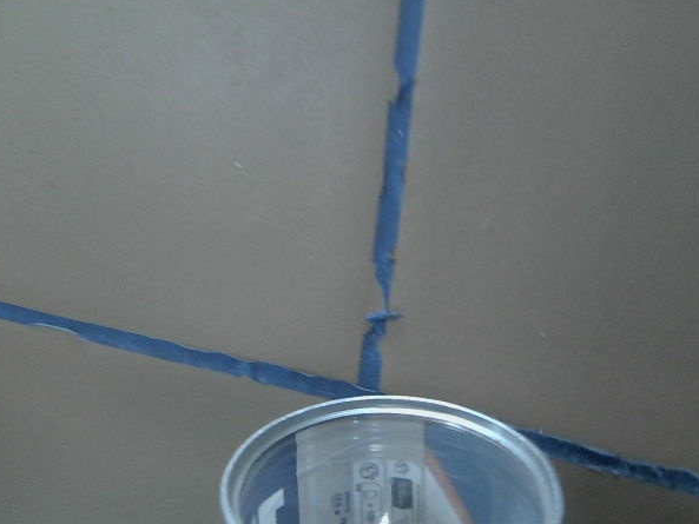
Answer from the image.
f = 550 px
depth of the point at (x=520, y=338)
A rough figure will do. The depth is 26 centimeters.
